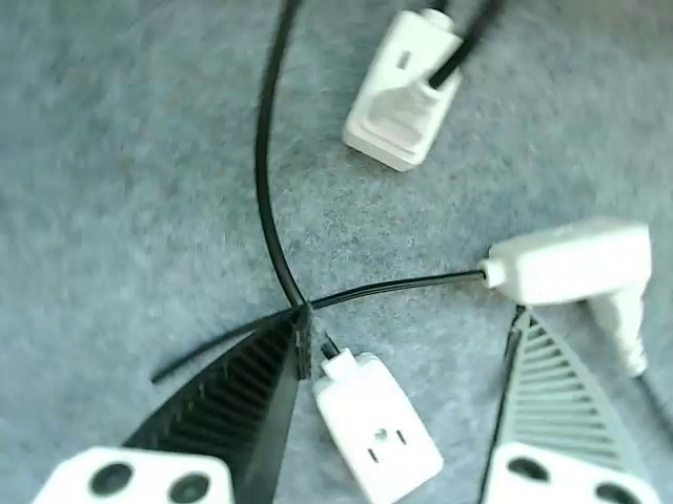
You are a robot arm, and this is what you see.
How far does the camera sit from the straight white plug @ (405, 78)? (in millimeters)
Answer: Estimated at 158 mm.
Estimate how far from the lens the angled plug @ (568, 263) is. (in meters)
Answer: It's 0.164 m away.
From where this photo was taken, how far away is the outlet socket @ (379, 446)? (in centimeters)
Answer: About 16.3 cm from the camera.
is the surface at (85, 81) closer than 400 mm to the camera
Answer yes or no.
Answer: yes
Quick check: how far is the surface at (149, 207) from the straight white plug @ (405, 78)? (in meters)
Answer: Roughly 0.102 m in a straight line.
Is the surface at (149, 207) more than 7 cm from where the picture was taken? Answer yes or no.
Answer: yes
